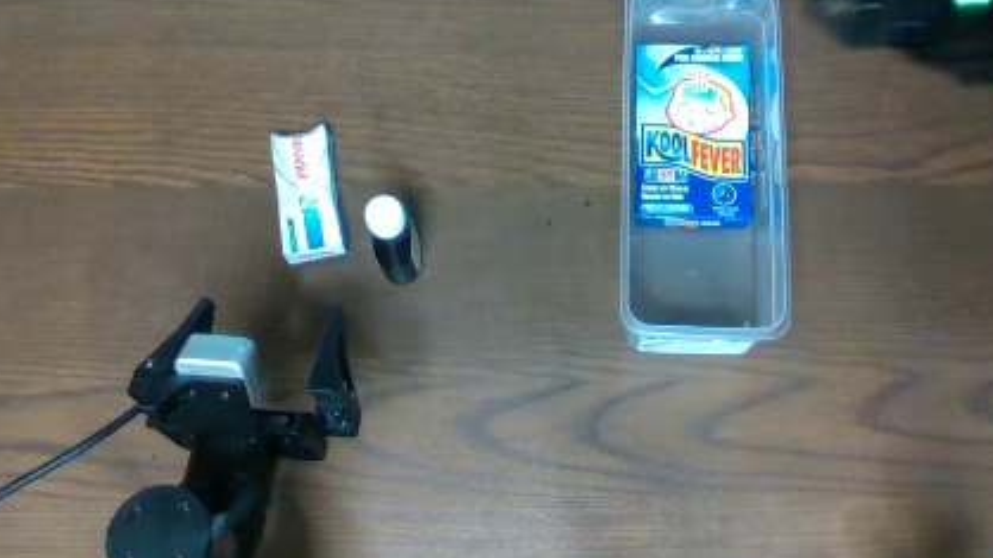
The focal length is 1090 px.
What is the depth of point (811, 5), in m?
0.75
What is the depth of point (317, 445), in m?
0.72
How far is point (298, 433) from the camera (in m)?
0.69
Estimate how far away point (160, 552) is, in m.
0.59
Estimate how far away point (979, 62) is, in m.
0.70
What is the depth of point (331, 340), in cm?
72.6
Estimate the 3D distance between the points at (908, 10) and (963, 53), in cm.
4.2
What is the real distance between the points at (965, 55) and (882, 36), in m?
0.05
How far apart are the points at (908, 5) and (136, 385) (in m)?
0.55
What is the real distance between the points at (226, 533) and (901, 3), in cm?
51.5
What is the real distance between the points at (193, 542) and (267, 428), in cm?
10.8
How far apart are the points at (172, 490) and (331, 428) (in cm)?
14.9
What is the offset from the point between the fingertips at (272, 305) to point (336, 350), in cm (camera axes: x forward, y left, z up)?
-3.9, -5.2, -2.8
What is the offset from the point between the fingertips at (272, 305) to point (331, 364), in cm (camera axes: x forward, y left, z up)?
-5.0, -5.1, -3.7
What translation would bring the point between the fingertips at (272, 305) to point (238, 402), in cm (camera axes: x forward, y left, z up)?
-5.4, 0.9, -6.1
